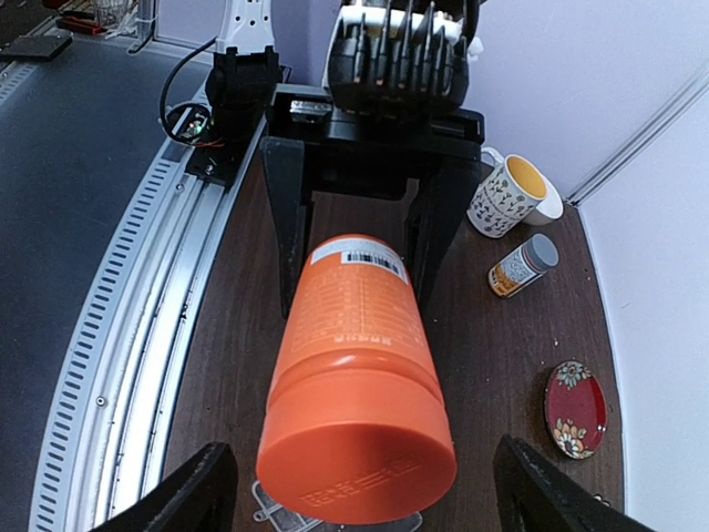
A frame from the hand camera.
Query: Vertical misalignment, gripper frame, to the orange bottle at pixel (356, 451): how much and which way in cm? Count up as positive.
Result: 2.0
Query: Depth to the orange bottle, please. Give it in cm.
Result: 7.4
